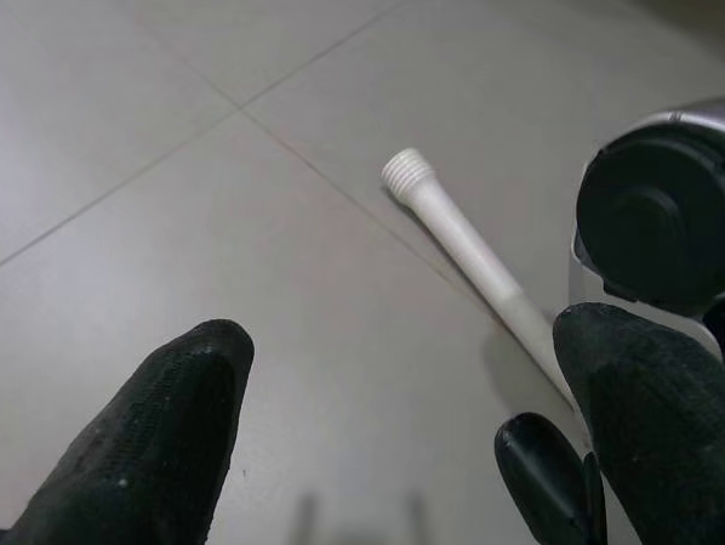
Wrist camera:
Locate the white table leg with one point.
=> column 463, row 244
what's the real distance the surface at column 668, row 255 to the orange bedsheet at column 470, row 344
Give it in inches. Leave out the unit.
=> Not in view.
